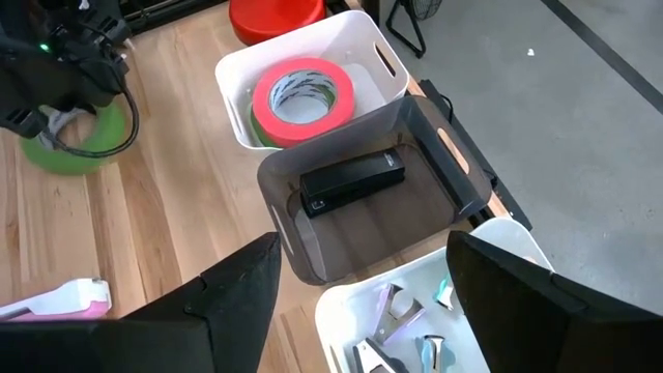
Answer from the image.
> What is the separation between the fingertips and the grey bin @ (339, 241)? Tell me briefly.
Roughly 27.2 cm.
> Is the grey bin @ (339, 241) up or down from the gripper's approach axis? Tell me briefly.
Move the gripper down.
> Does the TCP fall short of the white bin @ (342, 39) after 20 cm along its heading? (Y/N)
Y
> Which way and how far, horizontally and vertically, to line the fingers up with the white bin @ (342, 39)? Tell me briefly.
Slide 0.5 cm to the left and 8.2 cm up.
